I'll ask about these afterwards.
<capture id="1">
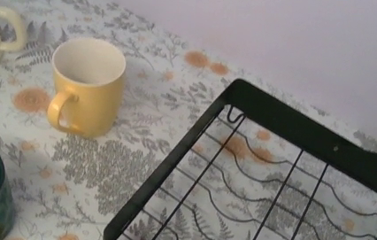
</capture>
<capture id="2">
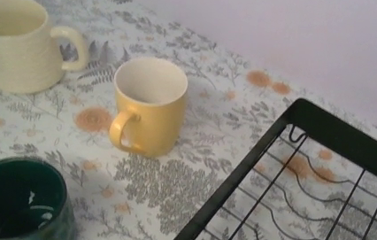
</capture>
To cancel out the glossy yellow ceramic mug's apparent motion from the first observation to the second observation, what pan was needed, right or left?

Right.

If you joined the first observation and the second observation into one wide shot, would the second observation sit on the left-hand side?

Yes.

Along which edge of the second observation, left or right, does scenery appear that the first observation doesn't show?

Left.

